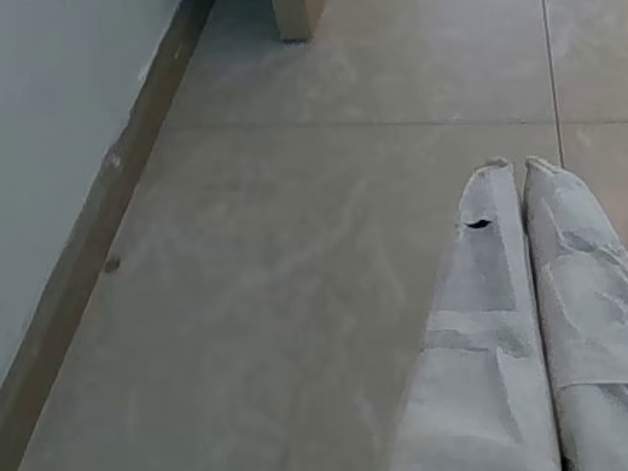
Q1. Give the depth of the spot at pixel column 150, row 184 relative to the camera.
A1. About 116.1cm

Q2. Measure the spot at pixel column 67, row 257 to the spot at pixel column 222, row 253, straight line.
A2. About 18.1cm

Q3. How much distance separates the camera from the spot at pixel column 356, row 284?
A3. About 97.6cm

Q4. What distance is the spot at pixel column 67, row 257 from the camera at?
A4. About 99.1cm

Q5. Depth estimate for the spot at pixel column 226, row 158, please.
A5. About 117.6cm

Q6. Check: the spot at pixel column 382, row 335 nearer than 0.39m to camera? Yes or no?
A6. No

